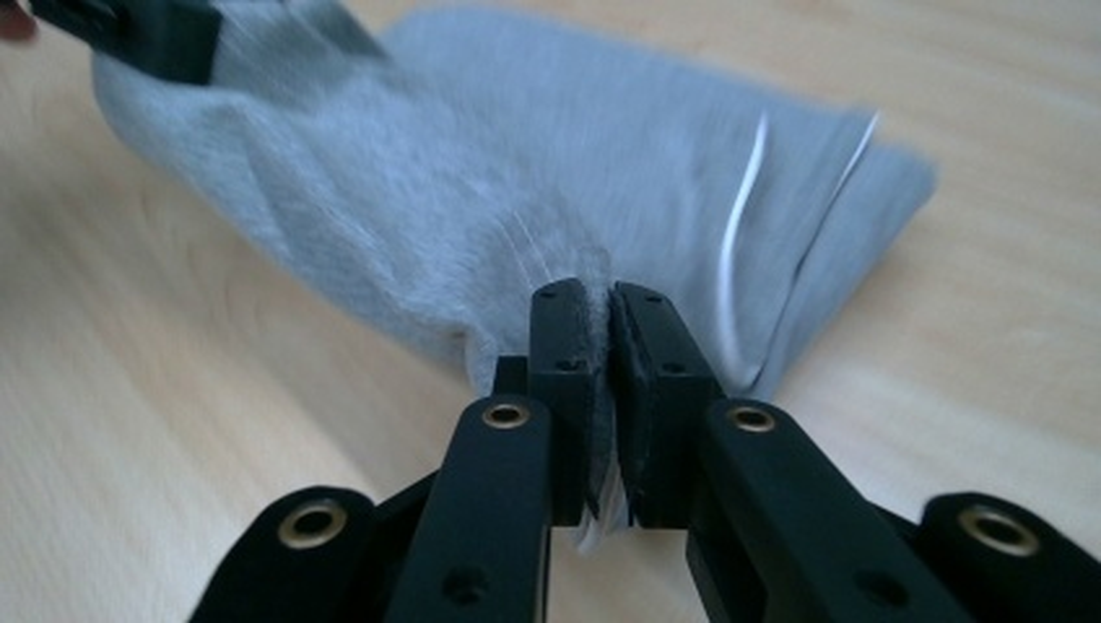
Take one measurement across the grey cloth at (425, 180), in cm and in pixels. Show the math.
True size: about 22.3 cm
Opposite edges: (98, 88), (845, 300)
Apparent size = sqrt((845 - 98)^2 + (300 - 88)^2) = 777 px
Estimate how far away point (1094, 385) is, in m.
0.164
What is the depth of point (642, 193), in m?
0.207
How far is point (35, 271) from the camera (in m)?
0.226
